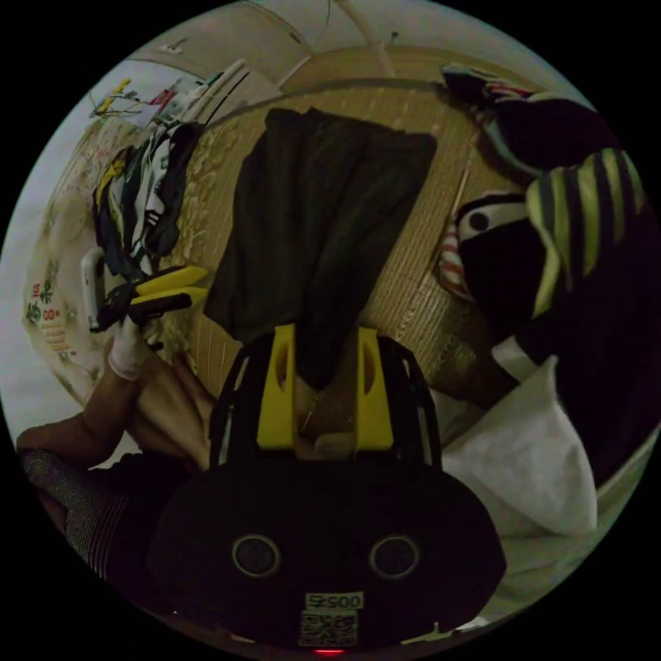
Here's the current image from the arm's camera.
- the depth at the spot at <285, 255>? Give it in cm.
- It's about 22.9 centimeters away.
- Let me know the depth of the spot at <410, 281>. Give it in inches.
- About 7.3 inches.
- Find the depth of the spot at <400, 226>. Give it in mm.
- I'd say 176 millimeters.
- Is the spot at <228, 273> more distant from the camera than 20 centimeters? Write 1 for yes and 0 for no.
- 1
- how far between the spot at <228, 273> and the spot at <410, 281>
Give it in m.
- Approximately 0.274 meters.
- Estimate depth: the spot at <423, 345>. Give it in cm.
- About 19.0 centimeters.
